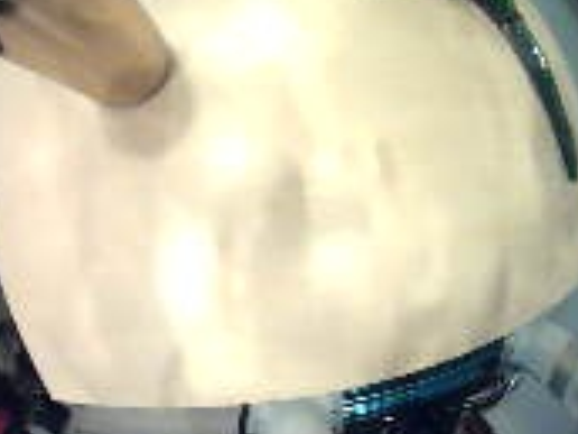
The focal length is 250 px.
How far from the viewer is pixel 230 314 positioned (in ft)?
0.914

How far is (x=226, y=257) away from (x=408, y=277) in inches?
8.60

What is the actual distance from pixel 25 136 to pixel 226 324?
40.6 cm

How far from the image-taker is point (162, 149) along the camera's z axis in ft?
0.859

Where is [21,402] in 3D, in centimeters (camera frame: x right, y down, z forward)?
(-126.9, 91.4, 53.6)

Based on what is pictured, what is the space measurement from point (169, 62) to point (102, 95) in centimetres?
10.5

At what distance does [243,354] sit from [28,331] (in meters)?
0.377

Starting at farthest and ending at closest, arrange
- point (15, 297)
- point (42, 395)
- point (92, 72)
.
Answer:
point (42, 395)
point (15, 297)
point (92, 72)

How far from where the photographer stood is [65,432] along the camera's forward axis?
35.25 inches

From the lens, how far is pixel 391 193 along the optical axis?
0.971 feet

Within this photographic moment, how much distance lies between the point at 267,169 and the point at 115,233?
19.8cm

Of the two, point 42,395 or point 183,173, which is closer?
point 183,173

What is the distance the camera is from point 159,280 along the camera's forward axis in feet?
0.875

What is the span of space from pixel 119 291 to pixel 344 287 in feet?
0.923

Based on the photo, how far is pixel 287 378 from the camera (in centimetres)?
29.0

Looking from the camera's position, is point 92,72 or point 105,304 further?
point 105,304

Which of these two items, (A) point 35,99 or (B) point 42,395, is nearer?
(A) point 35,99

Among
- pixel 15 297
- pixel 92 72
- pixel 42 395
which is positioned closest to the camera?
pixel 92 72

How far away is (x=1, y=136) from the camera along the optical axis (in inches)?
8.75

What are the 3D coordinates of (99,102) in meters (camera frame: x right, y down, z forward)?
(-0.183, -0.131, 0.204)

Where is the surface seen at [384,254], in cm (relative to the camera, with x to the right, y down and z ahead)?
(11.3, 3.9, 29.7)

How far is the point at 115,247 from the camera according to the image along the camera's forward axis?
257 mm

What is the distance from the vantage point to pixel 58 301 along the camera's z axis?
0.806ft
